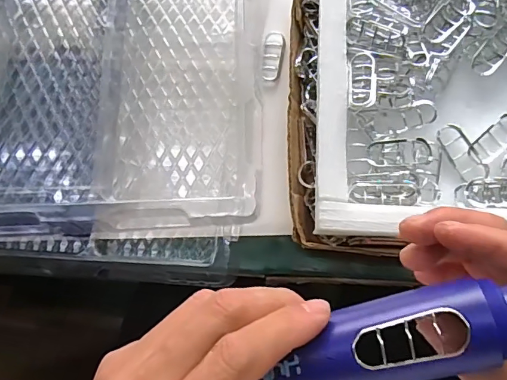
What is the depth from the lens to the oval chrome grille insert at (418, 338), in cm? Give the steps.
Edge pixels: (352, 348), (469, 329)
True size across the line of sight ≈ 5.2 cm
Size in pixels = √((469 − 352)² + (348 − 329)²) = 119 px
Focal length ≈ 450 px
Depth = focal length × true size / size in pixels = 450 × 5.2 / 119 = 19.7 cm
